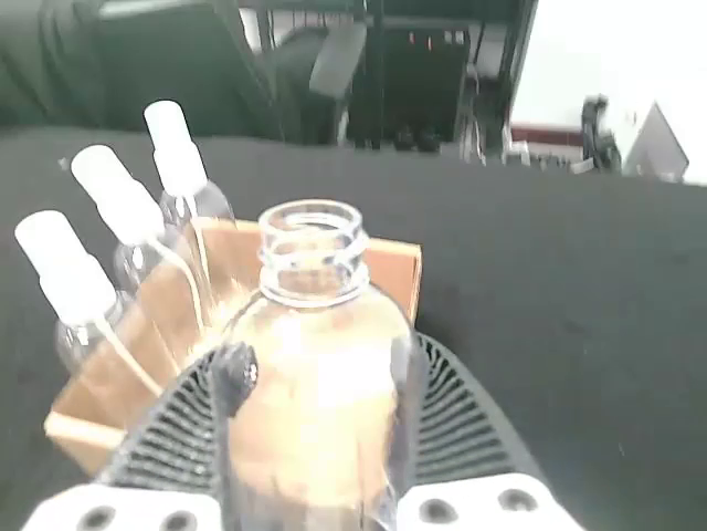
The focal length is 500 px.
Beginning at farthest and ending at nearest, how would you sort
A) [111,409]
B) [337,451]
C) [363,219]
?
[363,219]
[111,409]
[337,451]

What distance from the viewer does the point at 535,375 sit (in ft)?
0.943

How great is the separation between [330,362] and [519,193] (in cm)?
32.9

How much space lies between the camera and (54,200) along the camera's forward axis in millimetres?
409

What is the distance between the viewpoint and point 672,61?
43.52 inches

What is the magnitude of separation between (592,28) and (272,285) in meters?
1.395

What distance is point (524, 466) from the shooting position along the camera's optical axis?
8.3 centimetres

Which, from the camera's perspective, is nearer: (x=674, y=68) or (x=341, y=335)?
(x=341, y=335)

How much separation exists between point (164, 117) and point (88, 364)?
0.123 m

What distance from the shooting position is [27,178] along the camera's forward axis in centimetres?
43.0

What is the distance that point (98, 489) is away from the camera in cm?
7.8

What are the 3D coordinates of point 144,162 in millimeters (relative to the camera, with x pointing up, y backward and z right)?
(86, -439, -175)

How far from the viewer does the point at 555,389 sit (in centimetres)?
28.1

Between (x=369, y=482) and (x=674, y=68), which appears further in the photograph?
(x=674, y=68)

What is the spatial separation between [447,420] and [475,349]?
214 mm

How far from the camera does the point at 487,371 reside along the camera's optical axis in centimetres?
29.0

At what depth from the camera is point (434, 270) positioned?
1.123 ft

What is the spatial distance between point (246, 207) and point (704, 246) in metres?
0.330

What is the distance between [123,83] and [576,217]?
467mm

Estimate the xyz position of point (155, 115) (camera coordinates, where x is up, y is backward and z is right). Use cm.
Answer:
(7.2, -25.2, -9.5)

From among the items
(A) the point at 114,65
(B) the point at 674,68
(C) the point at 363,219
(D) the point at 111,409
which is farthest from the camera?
(B) the point at 674,68

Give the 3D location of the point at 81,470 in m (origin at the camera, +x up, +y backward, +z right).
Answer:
(-0.109, -0.261, -0.137)

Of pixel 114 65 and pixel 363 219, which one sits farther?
pixel 114 65
